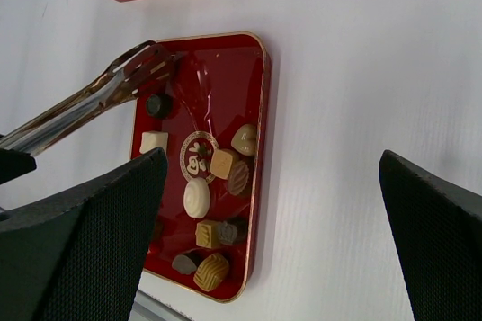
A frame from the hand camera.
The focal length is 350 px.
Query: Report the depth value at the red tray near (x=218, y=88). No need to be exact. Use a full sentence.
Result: The distance from the camera to the red tray near (x=218, y=88) comes out to 35 cm.
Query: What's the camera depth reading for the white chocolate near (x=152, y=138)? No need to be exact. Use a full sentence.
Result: The estimated depth of the white chocolate near (x=152, y=138) from the camera is 37 cm.
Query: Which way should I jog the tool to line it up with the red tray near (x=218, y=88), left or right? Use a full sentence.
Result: With the gripper as reference, the red tray near (x=218, y=88) sits to the left.
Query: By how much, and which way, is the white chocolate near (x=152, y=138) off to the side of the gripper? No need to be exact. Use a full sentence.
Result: For the fingers to line up with the white chocolate near (x=152, y=138), the hand should shift 13 cm left.
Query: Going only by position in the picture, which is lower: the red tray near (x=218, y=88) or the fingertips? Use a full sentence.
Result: The fingertips are lower in the picture.
